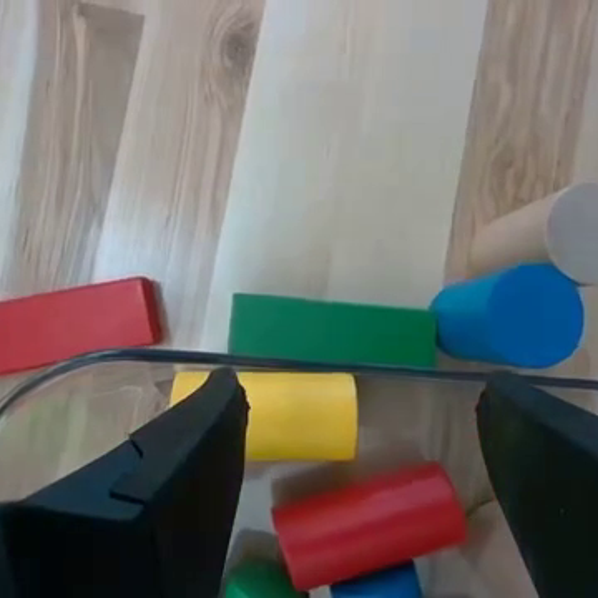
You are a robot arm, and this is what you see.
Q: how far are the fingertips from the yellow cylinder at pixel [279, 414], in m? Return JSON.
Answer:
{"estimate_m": 0.067}
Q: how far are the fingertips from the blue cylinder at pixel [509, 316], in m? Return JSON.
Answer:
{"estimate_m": 0.062}
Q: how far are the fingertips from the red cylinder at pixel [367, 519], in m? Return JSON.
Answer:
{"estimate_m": 0.083}
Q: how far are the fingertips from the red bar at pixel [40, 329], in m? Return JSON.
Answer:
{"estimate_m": 0.125}
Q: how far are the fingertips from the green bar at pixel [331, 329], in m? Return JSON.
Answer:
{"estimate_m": 0.082}
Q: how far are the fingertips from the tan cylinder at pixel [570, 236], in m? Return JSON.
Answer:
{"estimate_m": 0.086}
